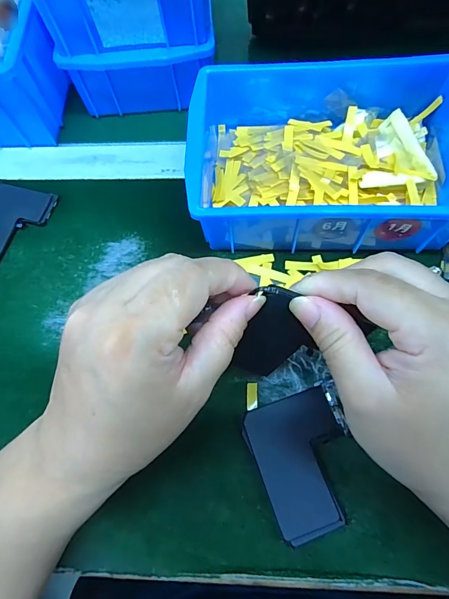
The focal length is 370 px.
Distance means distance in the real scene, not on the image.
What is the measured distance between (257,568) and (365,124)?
0.335m

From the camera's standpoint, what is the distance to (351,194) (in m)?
0.283

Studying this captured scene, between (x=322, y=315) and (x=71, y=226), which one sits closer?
(x=322, y=315)

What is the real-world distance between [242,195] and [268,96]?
0.093m

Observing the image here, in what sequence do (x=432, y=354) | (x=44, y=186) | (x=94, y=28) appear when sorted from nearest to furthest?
(x=432, y=354) → (x=94, y=28) → (x=44, y=186)

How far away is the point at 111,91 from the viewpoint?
13.32 inches

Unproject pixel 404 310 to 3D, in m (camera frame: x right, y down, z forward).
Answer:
(0.069, 0.004, 0.140)

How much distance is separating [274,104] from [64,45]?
0.174 metres

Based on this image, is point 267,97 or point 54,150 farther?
point 54,150

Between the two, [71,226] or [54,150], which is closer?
[71,226]

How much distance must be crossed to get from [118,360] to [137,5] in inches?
10.93

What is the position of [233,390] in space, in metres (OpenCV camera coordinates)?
(0.007, 0.065, 0.258)

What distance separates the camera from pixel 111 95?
0.341 metres

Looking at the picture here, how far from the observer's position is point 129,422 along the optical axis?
13.7cm

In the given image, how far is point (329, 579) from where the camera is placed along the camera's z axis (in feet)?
0.702

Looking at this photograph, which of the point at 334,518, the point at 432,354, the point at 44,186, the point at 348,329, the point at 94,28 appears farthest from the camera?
the point at 44,186

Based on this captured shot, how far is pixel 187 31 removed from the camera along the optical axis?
0.291 m

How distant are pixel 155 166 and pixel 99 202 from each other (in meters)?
0.061

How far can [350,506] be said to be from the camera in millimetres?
229

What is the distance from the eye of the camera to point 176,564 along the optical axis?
221mm

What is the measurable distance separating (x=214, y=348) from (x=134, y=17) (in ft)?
0.888

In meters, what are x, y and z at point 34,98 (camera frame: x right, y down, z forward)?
(-0.159, -0.167, 0.312)

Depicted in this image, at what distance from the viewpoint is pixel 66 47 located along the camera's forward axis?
298 mm
